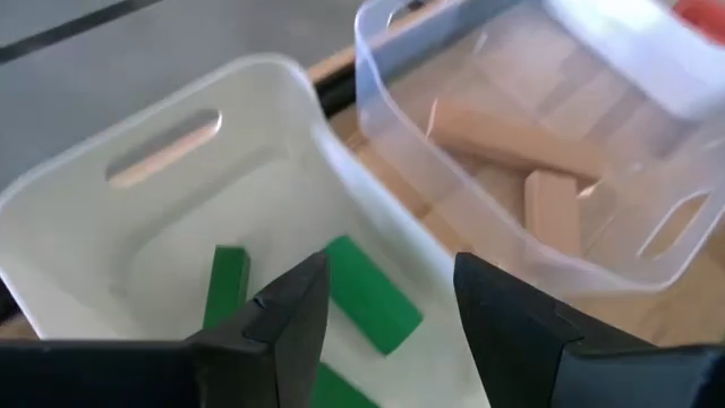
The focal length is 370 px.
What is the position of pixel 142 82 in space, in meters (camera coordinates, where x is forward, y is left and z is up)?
(1.130, 0.692, 0.390)

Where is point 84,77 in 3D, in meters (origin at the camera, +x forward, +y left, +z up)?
(1.117, 0.864, 0.400)

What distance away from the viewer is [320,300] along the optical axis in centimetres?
8.7

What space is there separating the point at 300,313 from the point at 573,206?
22.4cm

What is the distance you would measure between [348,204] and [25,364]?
0.662ft

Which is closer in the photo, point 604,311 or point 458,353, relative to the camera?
point 458,353

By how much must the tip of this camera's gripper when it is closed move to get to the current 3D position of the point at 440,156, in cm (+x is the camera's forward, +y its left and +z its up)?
(8.8, -3.0, 4.6)

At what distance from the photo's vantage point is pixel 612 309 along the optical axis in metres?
0.23

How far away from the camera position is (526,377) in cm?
7.1

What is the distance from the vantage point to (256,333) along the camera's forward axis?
0.06 metres

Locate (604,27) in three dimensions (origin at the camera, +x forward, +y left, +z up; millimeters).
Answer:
(306, -202, 152)

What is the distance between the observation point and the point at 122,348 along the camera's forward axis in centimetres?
3.5

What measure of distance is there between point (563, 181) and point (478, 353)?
0.19 meters

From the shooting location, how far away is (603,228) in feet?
0.83

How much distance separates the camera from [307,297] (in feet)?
0.25

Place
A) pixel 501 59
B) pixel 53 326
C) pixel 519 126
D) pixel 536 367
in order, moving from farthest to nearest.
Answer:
pixel 501 59 → pixel 519 126 → pixel 53 326 → pixel 536 367

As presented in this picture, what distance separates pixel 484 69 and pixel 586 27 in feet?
0.35

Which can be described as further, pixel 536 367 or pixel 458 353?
pixel 458 353

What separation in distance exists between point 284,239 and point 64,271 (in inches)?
4.10

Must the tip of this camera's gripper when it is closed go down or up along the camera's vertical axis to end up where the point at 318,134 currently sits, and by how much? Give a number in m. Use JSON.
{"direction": "up", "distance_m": 0.058}

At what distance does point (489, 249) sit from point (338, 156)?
4.20 inches

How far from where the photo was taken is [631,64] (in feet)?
1.00

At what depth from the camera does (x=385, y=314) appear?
0.626 feet

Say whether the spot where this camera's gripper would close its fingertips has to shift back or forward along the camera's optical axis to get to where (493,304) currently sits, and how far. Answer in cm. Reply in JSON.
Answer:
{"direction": "back", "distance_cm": 2.7}

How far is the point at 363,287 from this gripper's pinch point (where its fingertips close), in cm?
8.8

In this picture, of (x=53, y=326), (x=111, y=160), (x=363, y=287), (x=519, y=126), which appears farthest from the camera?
(x=519, y=126)

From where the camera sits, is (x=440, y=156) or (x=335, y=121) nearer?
(x=440, y=156)
